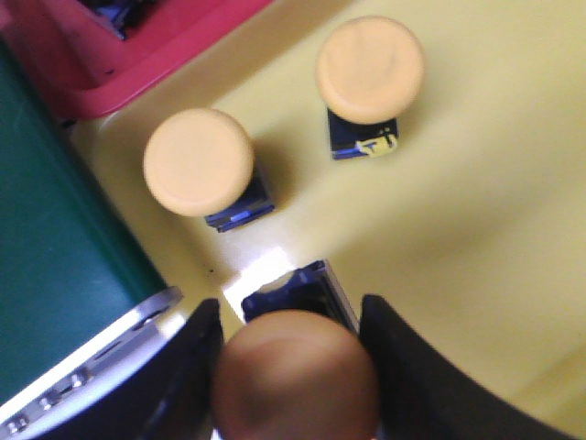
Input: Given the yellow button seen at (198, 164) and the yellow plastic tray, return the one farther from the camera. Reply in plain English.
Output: The yellow plastic tray, I'd say.
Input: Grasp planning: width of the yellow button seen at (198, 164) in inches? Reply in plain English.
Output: The yellow button seen at (198, 164): about 1.5 inches.
